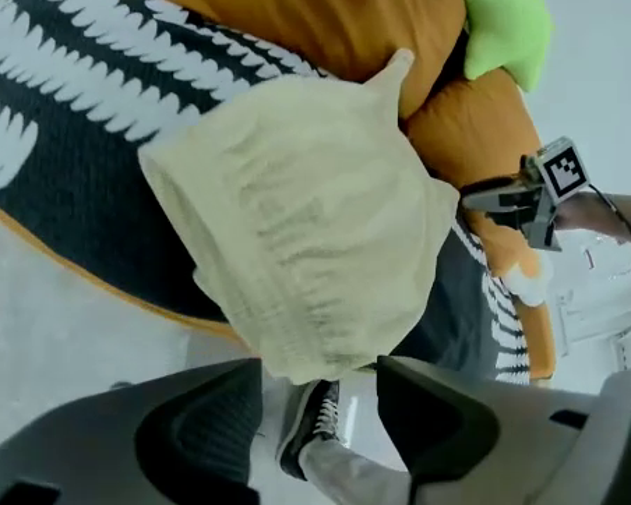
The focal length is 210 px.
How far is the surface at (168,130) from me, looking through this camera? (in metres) about 0.107 m
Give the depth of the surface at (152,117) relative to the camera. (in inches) about 4.1 in
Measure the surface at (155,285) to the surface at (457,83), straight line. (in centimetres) about 59.9 cm
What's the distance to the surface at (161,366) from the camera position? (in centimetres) about 32.6 cm
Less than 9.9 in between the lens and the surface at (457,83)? no
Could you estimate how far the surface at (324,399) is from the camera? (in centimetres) about 47.2 cm
